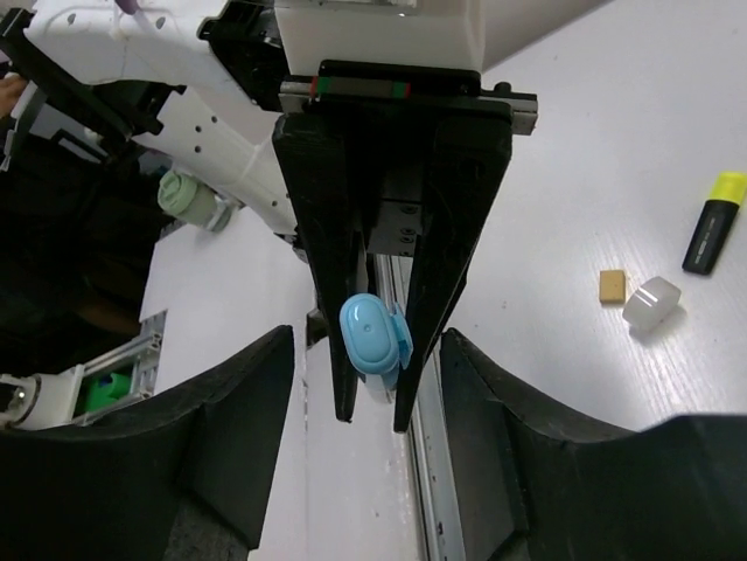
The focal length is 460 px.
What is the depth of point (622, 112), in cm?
54.7
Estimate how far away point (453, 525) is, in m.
0.459
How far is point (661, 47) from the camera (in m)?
0.556
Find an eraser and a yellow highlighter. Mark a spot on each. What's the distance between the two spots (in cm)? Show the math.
Eraser: pixel (611, 279), depth ≈ 46.2 cm
Yellow highlighter: pixel (727, 195), depth ≈ 43.1 cm
Gap in the image plane ≈ 12.6 cm
Depth gap = 46.2 − 43.1 = 3.1 cm
Straight-line distance = √(gap in the image plane² + depth gap²) = √(12.6² + 3.1²) = 13.0 cm
